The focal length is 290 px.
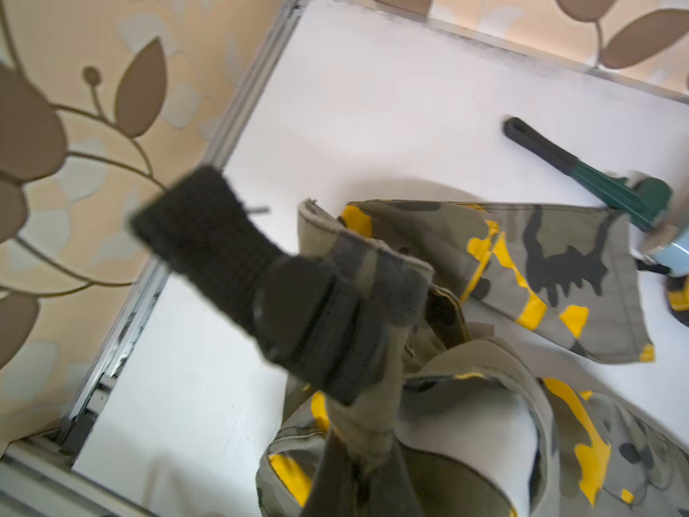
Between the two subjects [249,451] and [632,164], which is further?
[632,164]

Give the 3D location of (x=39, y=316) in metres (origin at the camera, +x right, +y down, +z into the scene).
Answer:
(-0.331, 0.059, 0.333)

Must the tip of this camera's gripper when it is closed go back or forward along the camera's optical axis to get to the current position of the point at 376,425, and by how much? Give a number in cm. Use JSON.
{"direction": "back", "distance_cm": 2.7}

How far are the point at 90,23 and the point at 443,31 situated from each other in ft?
1.455

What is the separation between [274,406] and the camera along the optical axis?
1.124 feet

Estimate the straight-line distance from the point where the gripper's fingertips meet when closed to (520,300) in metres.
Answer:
0.321

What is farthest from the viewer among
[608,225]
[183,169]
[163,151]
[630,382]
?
[183,169]

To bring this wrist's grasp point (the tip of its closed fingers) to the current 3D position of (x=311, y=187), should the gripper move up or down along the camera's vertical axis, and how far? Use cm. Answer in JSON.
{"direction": "up", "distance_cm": 14.2}

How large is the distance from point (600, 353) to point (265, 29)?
0.664 meters

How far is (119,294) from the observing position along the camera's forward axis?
0.418 meters

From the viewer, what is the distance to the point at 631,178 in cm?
36.8

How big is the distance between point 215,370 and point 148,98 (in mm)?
317

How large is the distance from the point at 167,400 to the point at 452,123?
500 millimetres

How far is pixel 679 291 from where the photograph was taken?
1.033ft

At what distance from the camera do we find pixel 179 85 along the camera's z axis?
0.393 m

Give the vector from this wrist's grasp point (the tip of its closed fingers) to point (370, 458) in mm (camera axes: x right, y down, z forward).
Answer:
(2, -7, -27)

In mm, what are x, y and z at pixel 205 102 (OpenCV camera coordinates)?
(-207, -219, 446)

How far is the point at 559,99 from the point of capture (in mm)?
403

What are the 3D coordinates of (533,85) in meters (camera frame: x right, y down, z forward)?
(0.281, -0.240, 0.412)

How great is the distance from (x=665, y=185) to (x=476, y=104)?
0.843 ft

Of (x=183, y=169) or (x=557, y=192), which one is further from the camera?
(x=183, y=169)

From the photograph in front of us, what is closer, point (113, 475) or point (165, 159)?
point (113, 475)

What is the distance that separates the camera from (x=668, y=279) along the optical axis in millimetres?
333

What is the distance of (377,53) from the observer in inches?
17.41

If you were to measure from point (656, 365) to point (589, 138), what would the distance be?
0.935 ft

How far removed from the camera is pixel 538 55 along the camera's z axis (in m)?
0.429

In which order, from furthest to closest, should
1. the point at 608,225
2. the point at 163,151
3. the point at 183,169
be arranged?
1. the point at 183,169
2. the point at 163,151
3. the point at 608,225
